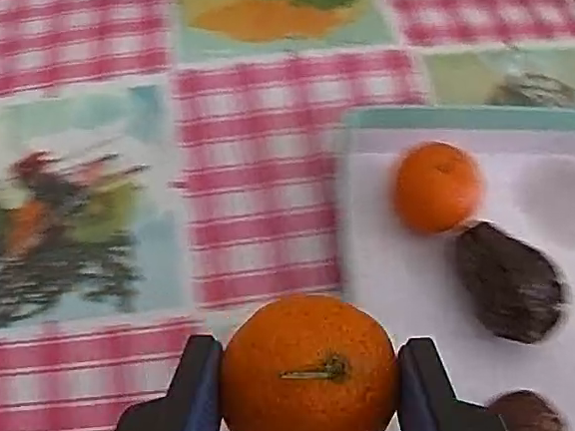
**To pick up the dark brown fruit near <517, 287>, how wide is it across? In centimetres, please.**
3.4 centimetres

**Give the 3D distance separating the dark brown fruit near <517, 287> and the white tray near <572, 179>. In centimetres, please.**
9.7 centimetres

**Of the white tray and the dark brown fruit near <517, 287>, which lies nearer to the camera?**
the dark brown fruit

